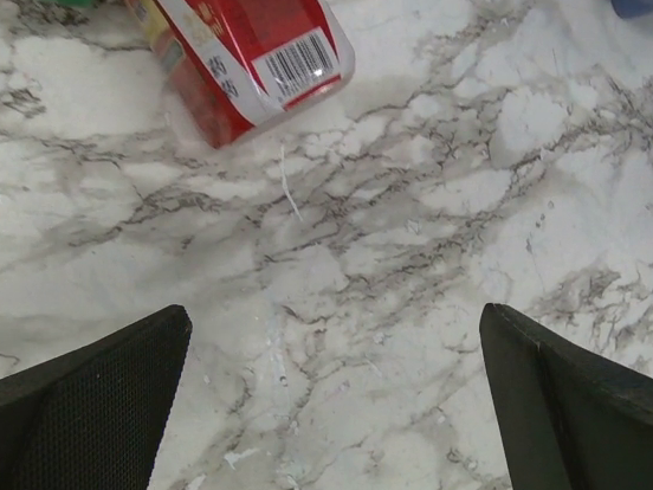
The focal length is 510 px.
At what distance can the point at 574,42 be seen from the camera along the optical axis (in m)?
0.36

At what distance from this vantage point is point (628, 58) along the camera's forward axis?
1.283 feet

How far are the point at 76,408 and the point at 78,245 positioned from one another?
0.15m

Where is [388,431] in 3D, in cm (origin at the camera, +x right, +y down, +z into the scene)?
(3.7, 11.1, 30.1)

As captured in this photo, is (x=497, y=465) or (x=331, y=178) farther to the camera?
(x=497, y=465)

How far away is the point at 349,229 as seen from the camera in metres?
0.28

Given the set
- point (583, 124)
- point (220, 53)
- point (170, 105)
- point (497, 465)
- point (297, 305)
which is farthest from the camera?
point (583, 124)

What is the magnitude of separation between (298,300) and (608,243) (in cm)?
26.5

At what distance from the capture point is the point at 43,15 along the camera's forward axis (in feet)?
0.71

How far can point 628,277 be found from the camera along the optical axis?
0.40 metres

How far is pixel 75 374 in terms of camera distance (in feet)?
0.31

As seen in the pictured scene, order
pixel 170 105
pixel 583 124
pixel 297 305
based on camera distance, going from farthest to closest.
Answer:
pixel 583 124
pixel 297 305
pixel 170 105

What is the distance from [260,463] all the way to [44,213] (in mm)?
158

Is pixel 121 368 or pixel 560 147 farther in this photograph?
pixel 560 147

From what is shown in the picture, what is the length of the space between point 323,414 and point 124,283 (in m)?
0.13

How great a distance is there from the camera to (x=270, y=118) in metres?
0.20

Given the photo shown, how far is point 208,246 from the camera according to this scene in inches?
9.85

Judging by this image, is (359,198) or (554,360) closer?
(554,360)

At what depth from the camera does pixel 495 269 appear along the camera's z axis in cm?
33.4

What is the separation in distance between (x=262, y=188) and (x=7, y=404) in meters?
0.19

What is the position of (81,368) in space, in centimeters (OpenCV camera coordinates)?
(-4.5, 2.3, 9.6)

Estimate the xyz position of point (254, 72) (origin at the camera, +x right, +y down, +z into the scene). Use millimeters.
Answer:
(-26, -62, 188)

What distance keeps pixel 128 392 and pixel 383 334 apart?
202 mm
